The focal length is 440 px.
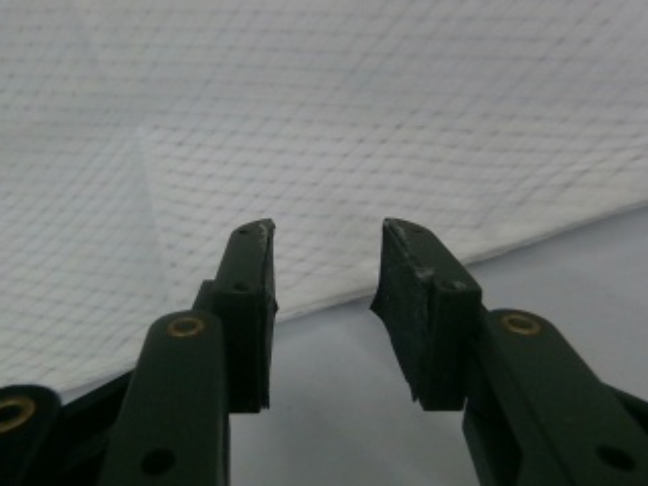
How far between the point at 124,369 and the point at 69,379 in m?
0.021

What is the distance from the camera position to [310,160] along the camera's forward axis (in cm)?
16.0

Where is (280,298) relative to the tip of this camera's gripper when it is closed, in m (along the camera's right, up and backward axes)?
(-0.018, -0.012, -0.030)

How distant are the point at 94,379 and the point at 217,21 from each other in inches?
6.22

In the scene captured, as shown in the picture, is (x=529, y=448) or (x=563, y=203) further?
(x=563, y=203)

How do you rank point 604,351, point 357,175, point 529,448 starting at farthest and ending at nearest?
point 357,175 > point 604,351 > point 529,448

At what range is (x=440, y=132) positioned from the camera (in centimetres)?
15.6

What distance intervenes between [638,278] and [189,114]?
165mm

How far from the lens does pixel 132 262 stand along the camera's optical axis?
0.516 feet

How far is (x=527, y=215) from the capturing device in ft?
0.459

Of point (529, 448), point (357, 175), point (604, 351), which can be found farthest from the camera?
point (357, 175)

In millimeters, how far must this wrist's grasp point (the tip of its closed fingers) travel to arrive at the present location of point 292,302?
34

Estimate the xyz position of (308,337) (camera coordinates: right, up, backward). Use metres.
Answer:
(-0.005, -0.029, -0.137)

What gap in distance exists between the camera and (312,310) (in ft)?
0.458

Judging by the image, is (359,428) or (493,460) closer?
(493,460)

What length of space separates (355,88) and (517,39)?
62mm

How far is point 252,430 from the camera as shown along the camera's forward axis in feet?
0.424

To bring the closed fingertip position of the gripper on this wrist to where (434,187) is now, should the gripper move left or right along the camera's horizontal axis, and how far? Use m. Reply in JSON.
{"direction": "right", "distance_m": 0.033}

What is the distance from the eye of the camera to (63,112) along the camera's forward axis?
188mm

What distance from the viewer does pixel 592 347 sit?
12.3 cm

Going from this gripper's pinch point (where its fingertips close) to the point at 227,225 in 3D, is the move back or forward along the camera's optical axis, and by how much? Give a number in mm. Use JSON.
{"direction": "forward", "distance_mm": 43}

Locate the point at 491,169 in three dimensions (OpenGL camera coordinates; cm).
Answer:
(5.5, 2.4, -14.8)

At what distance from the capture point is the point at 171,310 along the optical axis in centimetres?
14.7

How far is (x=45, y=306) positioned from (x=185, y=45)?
0.124 metres

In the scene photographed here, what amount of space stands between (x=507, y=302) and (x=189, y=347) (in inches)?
3.87

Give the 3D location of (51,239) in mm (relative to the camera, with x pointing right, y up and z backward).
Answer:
(-107, 1, -167)
